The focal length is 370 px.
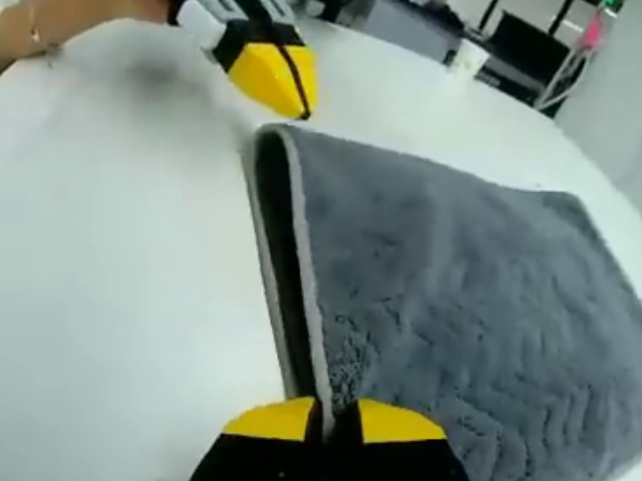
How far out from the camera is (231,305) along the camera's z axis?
0.152 metres

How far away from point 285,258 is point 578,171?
2.332 feet

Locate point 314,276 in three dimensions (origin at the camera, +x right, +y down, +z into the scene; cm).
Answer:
(-0.3, 1.5, 15.6)

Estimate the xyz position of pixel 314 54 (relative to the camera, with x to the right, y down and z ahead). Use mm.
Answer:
(-8, -249, 452)

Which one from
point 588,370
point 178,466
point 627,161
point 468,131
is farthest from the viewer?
point 627,161

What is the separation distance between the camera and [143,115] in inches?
8.87

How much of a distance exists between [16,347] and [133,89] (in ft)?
0.711

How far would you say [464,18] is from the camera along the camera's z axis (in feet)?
12.717

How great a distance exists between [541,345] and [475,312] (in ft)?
0.176

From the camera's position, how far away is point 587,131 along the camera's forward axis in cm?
202.8

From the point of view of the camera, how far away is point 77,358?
4.29 inches

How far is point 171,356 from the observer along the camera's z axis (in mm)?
126

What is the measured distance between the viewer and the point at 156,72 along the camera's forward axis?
0.275 m

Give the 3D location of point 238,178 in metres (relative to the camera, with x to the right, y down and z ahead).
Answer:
(-0.049, -0.036, 0.213)

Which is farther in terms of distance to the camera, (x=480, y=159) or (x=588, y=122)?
(x=588, y=122)

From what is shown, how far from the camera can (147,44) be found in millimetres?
315

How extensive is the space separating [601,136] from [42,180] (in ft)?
9.295

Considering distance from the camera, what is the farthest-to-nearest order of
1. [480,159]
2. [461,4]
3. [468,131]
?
[461,4]
[468,131]
[480,159]

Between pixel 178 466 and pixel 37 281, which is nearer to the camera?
pixel 178 466

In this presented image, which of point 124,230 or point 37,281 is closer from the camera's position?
point 37,281

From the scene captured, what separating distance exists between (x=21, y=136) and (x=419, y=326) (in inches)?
9.96

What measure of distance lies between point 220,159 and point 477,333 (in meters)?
0.178

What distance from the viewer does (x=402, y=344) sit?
15.0 centimetres
